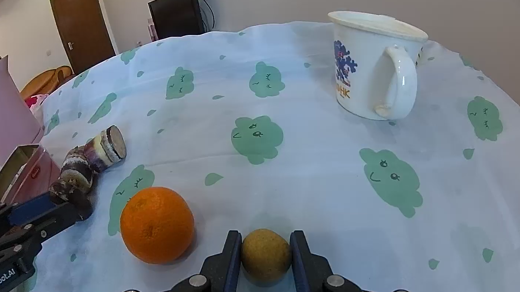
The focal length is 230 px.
foreground pick, the small yellow-brown fruit vs the white mug = the small yellow-brown fruit
the small yellow-brown fruit real width = 2.6cm
